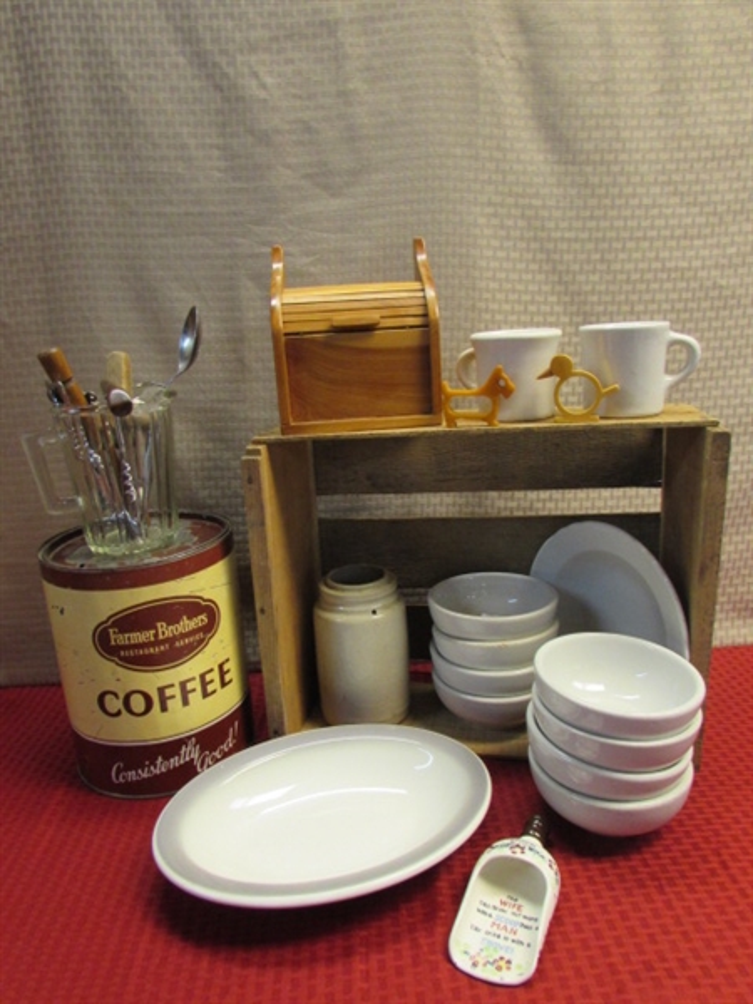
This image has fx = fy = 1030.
Estimate the camera's range to the white ceramic bowl located at [618, 685]. I need it in centimetres. Digits only. 85.4
Depth estimate for the white plate located at [320, 815], please. I need it in centimetres. Digits only. 83.4
What's the z-distance of the wooden crate located at [464, 539] from the camera in centimetres? Digits only. 105.9
Give me the depth of the wooden napkin holder. I need it in centimetres. Digits only. 87.2
